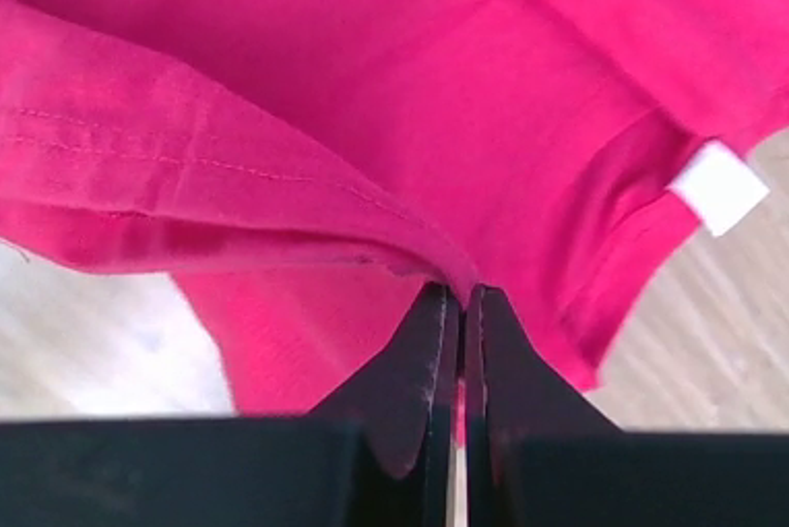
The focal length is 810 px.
Relative to the small white tag, which way is the red cloth located at <348, 5> in the photo: right or left? Left
with the small white tag as reference, is the red cloth located at <348, 5> up or down in the image Up
Looking at this image, is the small white tag too wide for a gripper whose fingers open to 7 cm? Yes or no? No
